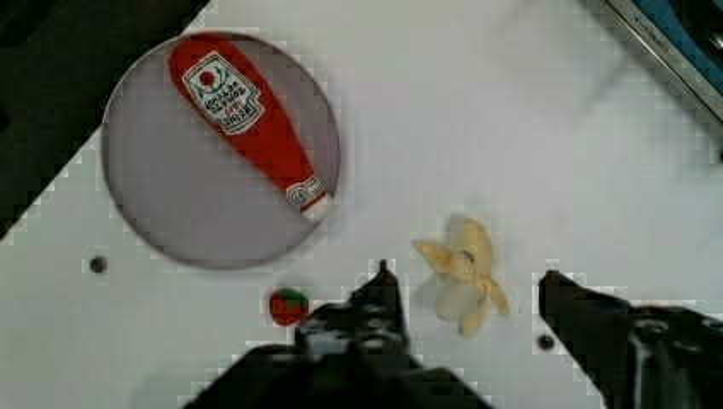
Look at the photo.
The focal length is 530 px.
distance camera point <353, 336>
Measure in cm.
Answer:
11.3
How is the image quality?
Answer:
The image is somewhat soft and low in resolution, with blocky compression marks around the edges of objects.
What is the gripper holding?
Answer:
The gripper doesn't appear to be holding anything.
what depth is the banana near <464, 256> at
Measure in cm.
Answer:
55.4
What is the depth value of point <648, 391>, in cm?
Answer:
11.8
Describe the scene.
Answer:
A white surface is seen from above, with a red ketchup bottle that looks like a soft toy lying on a round grey plate. A peeled toy banana and a small red and green item lie nearby. Black gripper parts reach in from the bottom, and part of a blue and silver object shows at the top right.
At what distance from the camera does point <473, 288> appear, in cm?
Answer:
56.0
